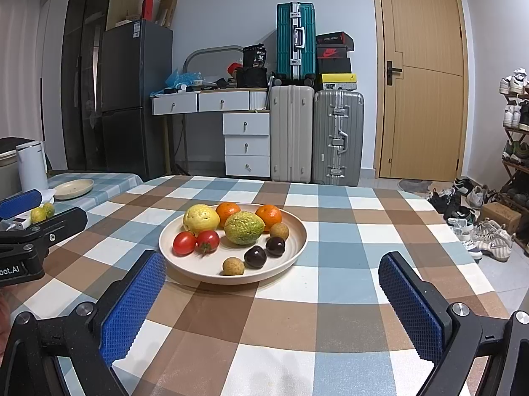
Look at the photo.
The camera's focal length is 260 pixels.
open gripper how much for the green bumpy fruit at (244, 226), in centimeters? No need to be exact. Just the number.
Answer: 5
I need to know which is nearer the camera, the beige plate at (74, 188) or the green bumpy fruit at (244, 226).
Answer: green bumpy fruit
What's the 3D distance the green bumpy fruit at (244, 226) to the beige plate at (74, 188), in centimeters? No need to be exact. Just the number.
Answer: 86
